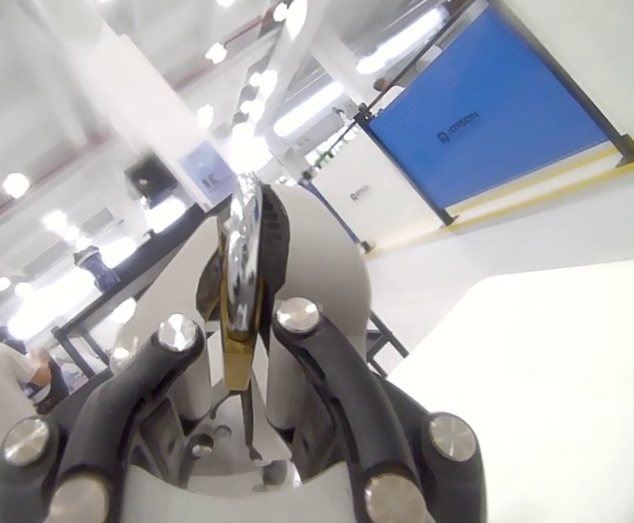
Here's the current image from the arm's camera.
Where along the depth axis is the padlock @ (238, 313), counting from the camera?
About 12.0 cm
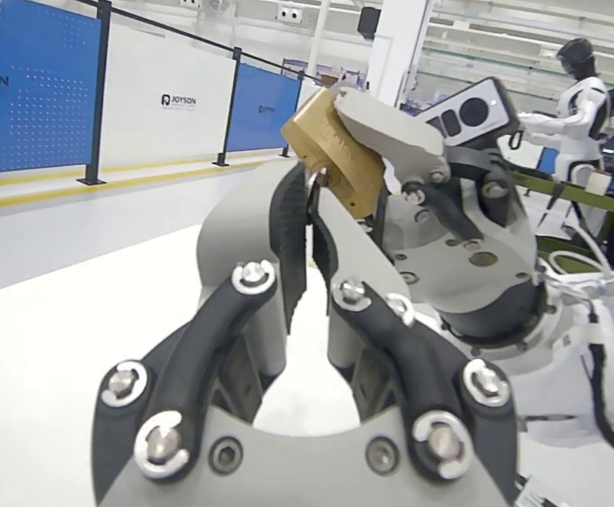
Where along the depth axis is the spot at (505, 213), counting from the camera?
About 15.1 cm
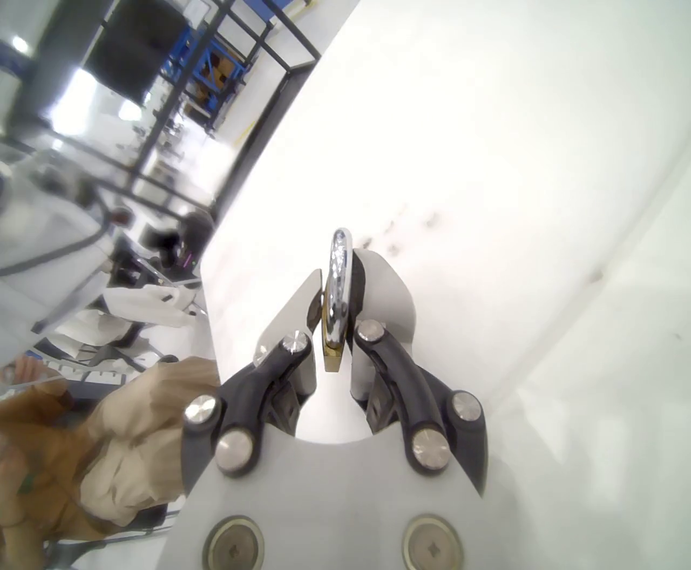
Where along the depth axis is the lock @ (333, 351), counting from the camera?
About 9.3 cm
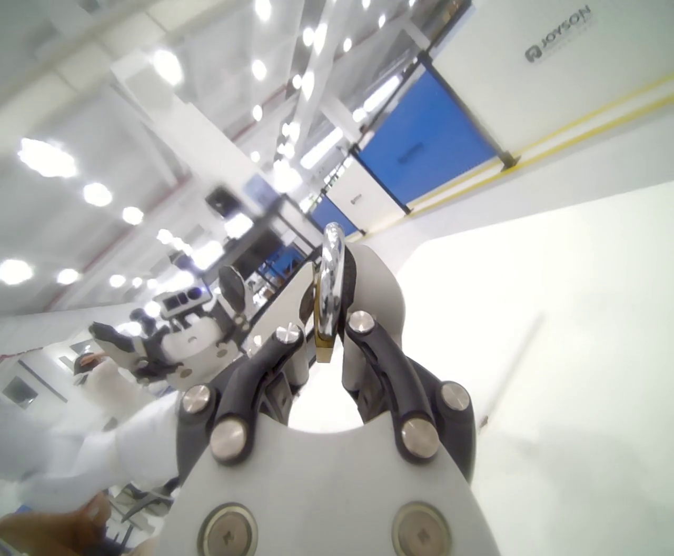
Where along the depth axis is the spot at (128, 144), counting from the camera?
About 345.9 cm
